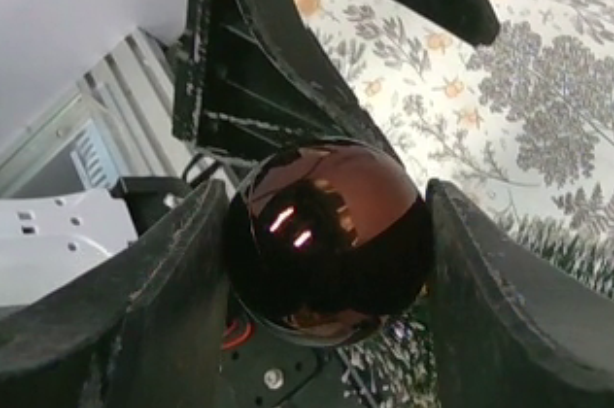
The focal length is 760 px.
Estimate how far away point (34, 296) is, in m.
0.452
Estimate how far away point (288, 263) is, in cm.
12.2
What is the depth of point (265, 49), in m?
0.220
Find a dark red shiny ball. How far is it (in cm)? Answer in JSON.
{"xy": [327, 224], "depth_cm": 12.2}
